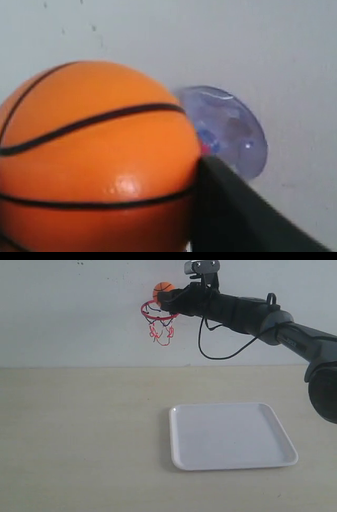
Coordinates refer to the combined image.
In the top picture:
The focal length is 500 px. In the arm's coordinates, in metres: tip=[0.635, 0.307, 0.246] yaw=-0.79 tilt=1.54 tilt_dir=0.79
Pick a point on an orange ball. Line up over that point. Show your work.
Orange ball: at (92, 180)
Where the gripper would land: (93, 191)
Gap right in the picture ~ 0.001 m
Gap up in the picture ~ -0.017 m (as if seen from straight overhead; perspective puts the point's pixel above the landing spot)
Picture right, in the arm's axes = (cos(yaw), sin(yaw)) = (cos(-0.79), sin(-0.79)) = (0.704, -0.710)
Picture up, in the arm's axes = (-sin(yaw), cos(yaw)) = (0.710, 0.704)
Move = gap right * picture right + gap up * picture up = 0.001 * (0.704, -0.710) + (-0.017) * (0.710, 0.704) = (-0.011, -0.013) m
New position = tip + move = (0.635, 0.307) + (-0.011, -0.013) = (0.624, 0.294) m
Length of the move = sqrt((-0.011)**2 + (-0.013)**2) = 0.017 m
Lined up before the move (within 0.02 m)? 0.017 < 0.02, so yes
